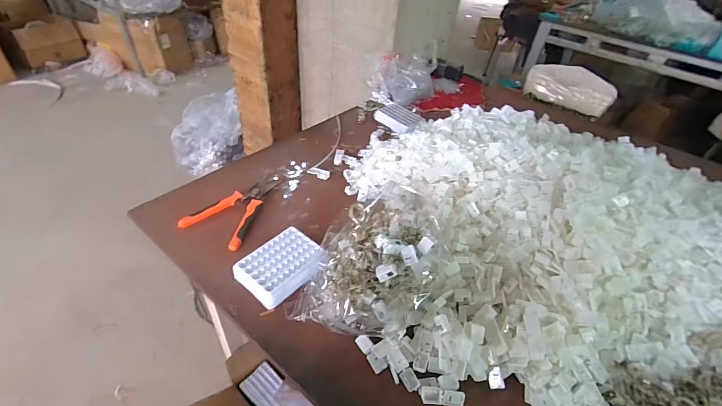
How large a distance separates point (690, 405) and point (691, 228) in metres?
0.264

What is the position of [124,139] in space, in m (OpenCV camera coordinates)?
(-1.601, -0.434, 2.334)

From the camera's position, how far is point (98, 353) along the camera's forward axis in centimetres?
116.5

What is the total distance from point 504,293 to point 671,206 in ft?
1.016

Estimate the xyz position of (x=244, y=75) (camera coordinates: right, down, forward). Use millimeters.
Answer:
(-497, -544, 1466)

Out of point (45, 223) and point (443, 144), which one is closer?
point (443, 144)

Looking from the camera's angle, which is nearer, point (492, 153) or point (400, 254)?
point (400, 254)

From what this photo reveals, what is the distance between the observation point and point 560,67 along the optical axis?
145.3cm

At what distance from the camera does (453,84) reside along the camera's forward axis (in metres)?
1.302

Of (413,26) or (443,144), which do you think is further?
(413,26)

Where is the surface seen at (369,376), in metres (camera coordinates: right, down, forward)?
(0.012, 0.235, 0.467)

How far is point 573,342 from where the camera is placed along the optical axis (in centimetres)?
46.4

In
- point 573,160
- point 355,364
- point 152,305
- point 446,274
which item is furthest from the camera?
point 152,305

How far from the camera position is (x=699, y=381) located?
0.468m

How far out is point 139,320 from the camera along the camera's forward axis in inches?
49.78

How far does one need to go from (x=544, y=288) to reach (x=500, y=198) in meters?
0.173

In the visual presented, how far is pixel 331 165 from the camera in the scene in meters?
0.839

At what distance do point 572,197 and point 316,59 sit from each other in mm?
1095

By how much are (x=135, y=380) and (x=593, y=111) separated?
1.976 m

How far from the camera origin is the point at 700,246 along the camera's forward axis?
525 millimetres

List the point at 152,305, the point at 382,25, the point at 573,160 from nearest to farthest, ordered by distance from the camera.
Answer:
the point at 573,160
the point at 382,25
the point at 152,305

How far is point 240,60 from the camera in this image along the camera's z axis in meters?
1.443

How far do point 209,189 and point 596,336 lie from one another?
73.5 centimetres
